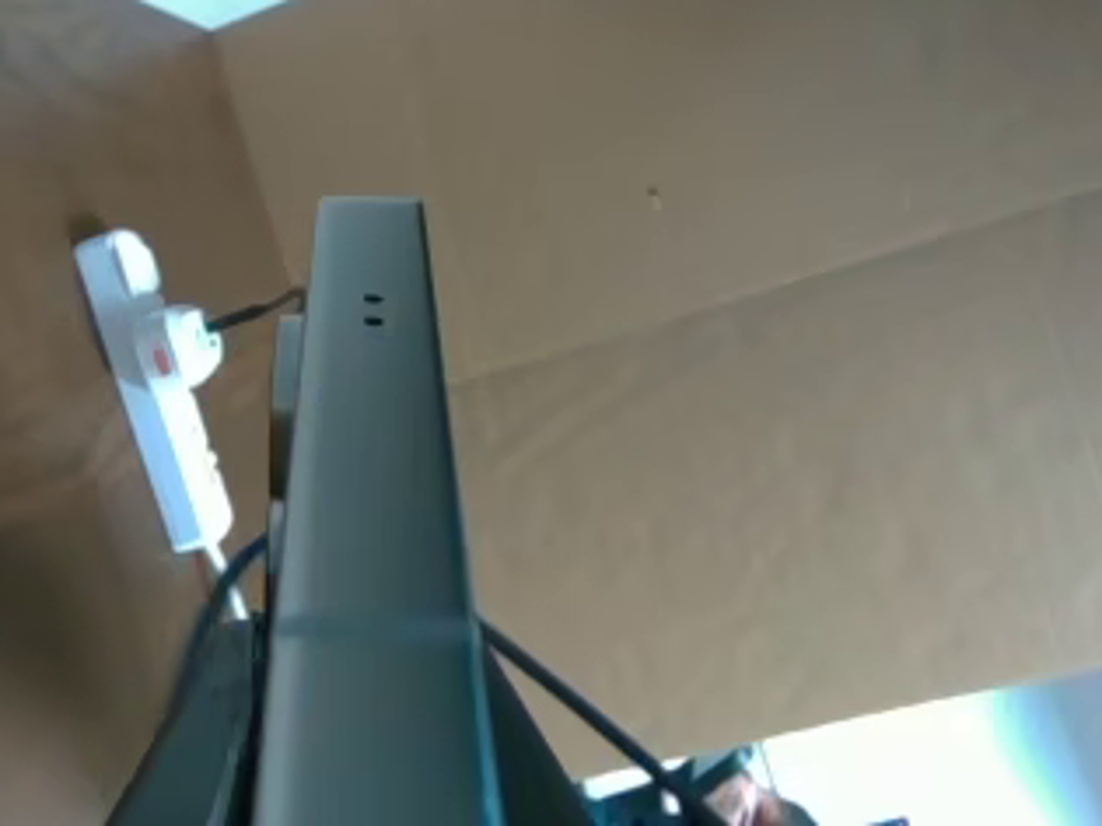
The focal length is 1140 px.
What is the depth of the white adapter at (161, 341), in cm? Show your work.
Actual span ≈ 20.2 cm
Opposite edges: (125, 233), (225, 532)
Span in pixels = √((225 - 125)² + (532 - 233)²) = 315 px
Distance = focal length · actual span / span in pixels = 1140 · 20.2 / 315 = 73.1 cm
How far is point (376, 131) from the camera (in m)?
1.10
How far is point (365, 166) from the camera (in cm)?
110.1
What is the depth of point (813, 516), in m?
1.03
